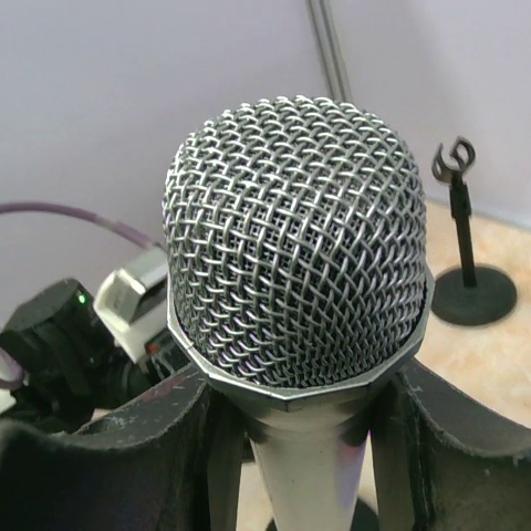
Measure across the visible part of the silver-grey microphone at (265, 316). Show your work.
Actual size ≈ 5.0 cm
Edges: (168, 321), (427, 308)
Size in the image = √((427 - 168)² + (321 - 308)²) = 259 px
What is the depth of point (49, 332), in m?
0.343
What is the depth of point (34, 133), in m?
0.663
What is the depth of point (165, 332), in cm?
33.8
